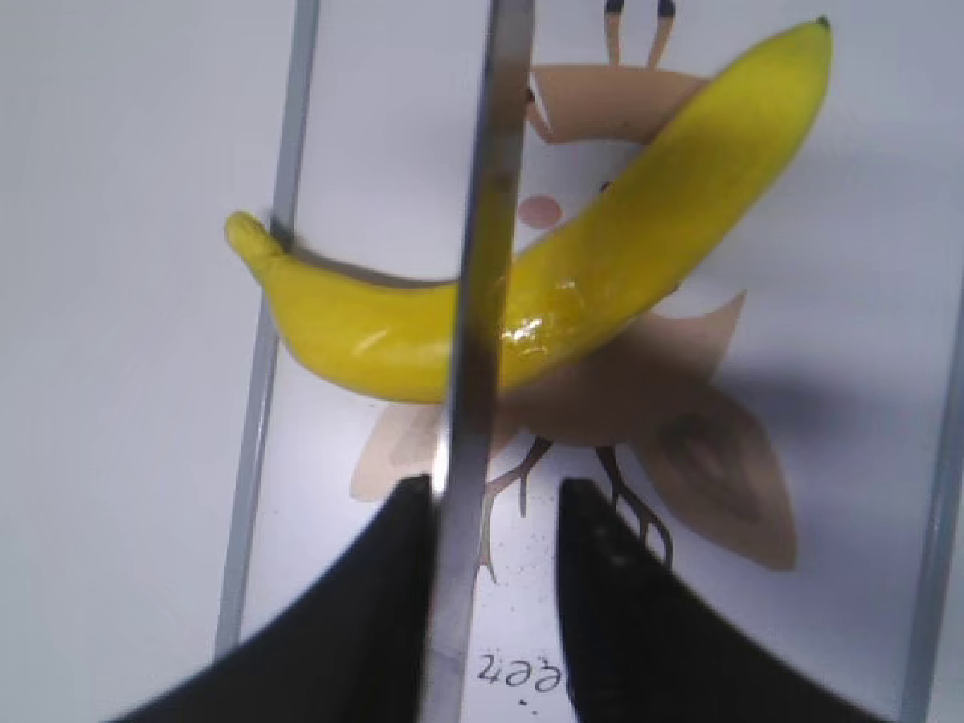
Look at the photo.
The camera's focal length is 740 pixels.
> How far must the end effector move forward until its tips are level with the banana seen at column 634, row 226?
approx. 10 centimeters
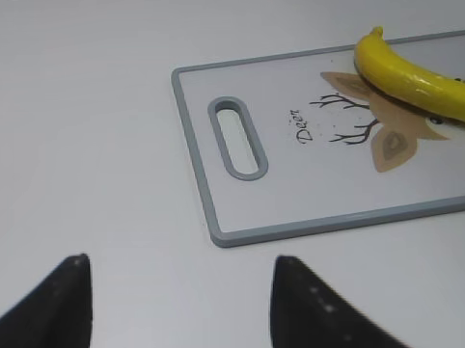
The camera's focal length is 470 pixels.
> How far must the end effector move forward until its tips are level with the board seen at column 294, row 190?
approx. 27 centimeters
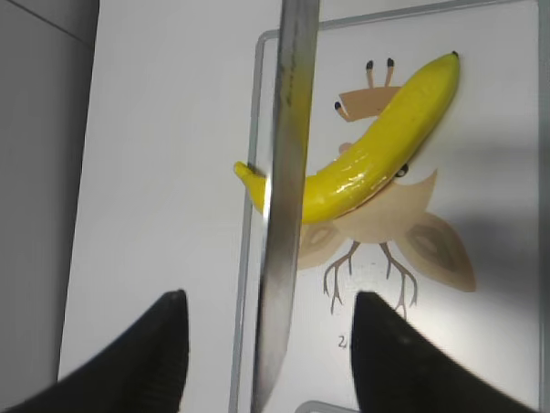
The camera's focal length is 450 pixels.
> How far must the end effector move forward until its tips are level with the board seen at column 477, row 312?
approx. 15 centimeters
